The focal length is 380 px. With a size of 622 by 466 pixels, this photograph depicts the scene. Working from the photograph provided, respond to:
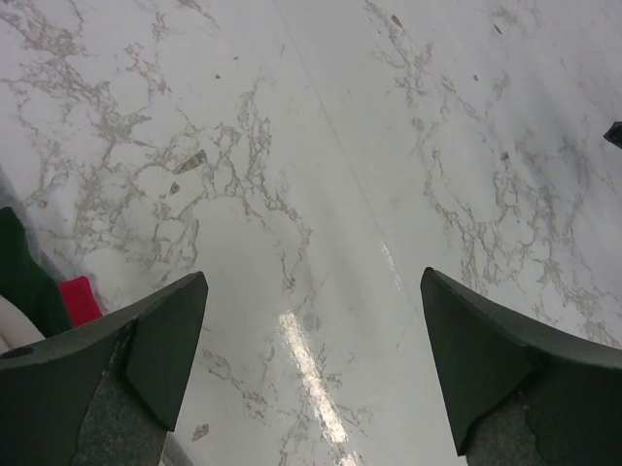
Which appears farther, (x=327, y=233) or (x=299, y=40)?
(x=299, y=40)

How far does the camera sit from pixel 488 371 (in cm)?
9.3

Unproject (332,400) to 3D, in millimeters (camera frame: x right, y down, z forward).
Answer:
(11, 109, 250)

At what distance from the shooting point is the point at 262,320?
0.247 m

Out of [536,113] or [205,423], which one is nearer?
[205,423]

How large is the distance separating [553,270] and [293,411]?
26.5cm

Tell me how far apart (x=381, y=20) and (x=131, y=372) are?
35.8 cm

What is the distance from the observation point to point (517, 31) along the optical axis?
41.1cm

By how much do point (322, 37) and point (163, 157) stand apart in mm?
170

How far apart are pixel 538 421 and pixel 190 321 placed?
0.105 meters

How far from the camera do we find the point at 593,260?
36.6 cm

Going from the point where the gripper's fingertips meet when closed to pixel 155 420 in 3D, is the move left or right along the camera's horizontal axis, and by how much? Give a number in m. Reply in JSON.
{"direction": "left", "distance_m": 0.042}

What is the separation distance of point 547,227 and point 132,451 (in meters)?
0.377

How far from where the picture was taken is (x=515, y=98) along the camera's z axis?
0.382 metres

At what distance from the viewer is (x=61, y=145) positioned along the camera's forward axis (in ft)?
0.756

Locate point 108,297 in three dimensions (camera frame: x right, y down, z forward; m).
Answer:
(-0.121, 0.037, 0.220)

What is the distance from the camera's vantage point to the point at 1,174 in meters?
0.216

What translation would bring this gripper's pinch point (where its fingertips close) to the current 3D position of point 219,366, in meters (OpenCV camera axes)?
(-0.058, 0.062, 0.082)

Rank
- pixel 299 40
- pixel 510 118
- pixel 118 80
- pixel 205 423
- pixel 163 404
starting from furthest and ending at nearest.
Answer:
pixel 510 118, pixel 299 40, pixel 118 80, pixel 205 423, pixel 163 404

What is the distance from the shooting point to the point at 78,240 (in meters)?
0.222

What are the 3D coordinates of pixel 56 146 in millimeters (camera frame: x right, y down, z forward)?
(-158, -54, 230)

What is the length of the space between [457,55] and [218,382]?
357mm

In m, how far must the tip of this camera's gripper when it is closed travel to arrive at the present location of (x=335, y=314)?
0.122

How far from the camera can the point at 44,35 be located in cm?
24.2

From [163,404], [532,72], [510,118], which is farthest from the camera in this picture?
[532,72]

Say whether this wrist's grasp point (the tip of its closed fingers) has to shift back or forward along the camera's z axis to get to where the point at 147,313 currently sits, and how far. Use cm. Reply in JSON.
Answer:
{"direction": "back", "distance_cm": 4.9}
